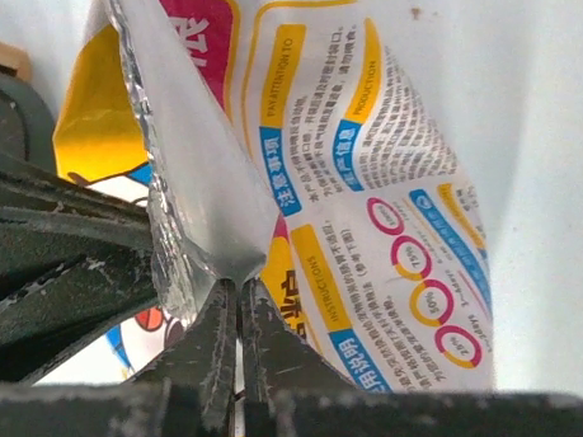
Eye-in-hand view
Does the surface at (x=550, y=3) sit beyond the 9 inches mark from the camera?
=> Yep.
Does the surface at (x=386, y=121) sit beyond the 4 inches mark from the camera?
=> Yep.
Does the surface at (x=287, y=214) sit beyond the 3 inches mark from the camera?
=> Yep.
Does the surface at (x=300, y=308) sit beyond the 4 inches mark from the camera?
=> Yep.
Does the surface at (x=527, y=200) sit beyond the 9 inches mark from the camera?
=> Yep.
